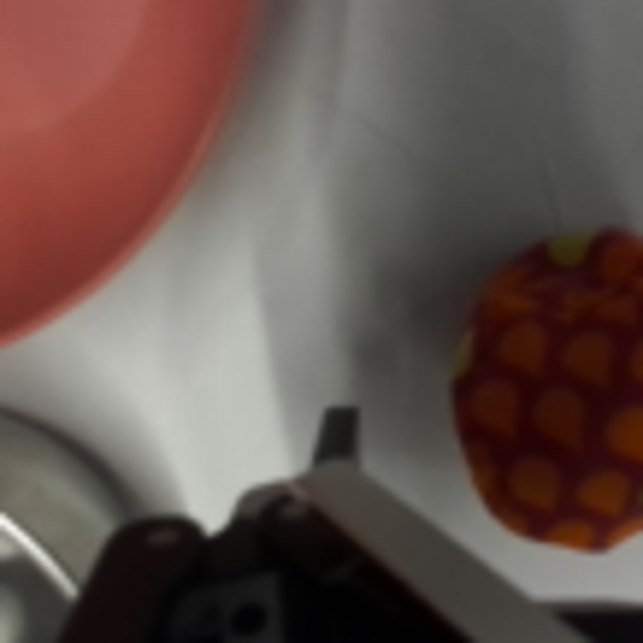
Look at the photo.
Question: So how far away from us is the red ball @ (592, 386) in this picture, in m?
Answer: About 0.127 m.

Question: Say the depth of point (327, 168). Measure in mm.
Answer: About 177 mm.

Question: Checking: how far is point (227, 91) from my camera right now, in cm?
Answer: About 11.5 cm.

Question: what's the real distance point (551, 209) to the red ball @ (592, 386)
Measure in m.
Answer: About 0.061 m.

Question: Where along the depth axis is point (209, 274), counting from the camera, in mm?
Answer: About 189 mm.

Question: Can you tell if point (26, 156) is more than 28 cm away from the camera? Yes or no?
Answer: No.

